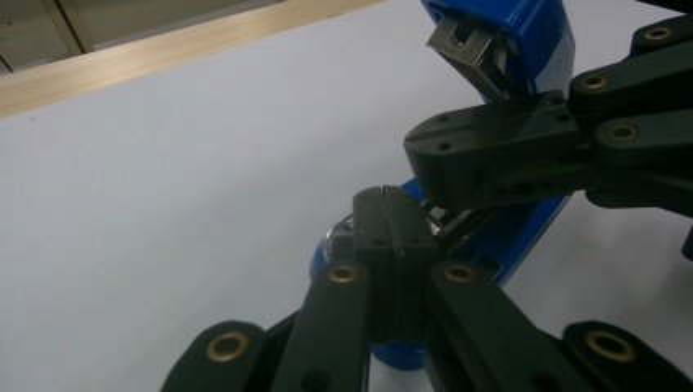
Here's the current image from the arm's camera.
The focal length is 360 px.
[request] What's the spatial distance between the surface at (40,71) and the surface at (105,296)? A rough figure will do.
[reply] ~9 inches
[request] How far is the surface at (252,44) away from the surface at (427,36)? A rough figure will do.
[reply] ~5 inches
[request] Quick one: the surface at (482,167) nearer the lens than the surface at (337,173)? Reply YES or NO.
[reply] YES
